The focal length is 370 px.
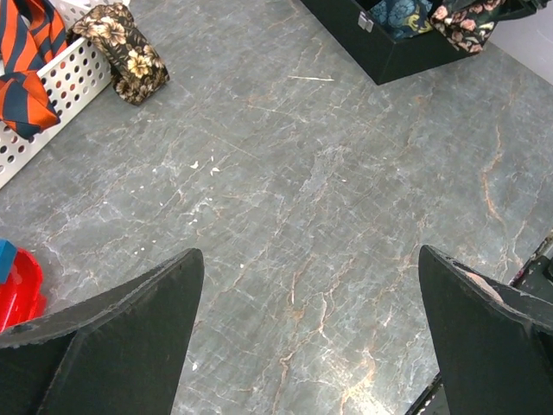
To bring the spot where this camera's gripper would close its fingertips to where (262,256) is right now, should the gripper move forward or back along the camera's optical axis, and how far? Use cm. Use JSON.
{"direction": "forward", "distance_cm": 25.8}

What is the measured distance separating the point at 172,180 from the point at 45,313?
0.179 meters

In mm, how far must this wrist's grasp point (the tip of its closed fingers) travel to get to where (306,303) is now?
249

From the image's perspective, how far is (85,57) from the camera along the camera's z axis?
452mm

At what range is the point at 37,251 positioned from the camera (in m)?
0.392

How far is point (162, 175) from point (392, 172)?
0.288m

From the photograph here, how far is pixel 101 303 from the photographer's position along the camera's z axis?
0.094 meters

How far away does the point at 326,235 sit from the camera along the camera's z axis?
0.425m

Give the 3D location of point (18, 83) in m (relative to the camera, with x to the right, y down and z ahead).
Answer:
(-0.244, -0.118, 0.380)

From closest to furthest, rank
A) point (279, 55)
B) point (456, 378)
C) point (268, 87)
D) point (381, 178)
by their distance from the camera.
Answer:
1. point (456, 378)
2. point (381, 178)
3. point (268, 87)
4. point (279, 55)

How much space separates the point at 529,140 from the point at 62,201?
2.089ft

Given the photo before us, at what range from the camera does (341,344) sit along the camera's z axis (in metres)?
0.365

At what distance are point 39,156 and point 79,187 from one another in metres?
0.064

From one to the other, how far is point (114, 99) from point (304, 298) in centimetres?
35.3

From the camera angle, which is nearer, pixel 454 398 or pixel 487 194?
pixel 454 398

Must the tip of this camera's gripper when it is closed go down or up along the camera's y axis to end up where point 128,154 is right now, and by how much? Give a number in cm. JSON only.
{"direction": "up", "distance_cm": 8.2}

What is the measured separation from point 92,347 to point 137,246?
34.1cm

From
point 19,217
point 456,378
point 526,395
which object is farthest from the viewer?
point 19,217

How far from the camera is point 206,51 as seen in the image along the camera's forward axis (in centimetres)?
56.9

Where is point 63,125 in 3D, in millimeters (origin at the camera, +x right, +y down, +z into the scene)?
(-251, -97, 469)

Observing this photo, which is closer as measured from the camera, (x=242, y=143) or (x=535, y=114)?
(x=242, y=143)

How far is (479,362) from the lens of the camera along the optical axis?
8.9cm

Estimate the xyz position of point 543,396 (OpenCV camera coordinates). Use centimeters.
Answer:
(4.9, 3.5, 6.3)

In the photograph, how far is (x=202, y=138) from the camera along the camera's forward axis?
483 millimetres

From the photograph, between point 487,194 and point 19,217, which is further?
point 487,194

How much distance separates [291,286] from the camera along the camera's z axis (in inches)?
15.42

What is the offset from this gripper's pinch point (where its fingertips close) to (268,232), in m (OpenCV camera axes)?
(-0.021, 0.009, 0.274)
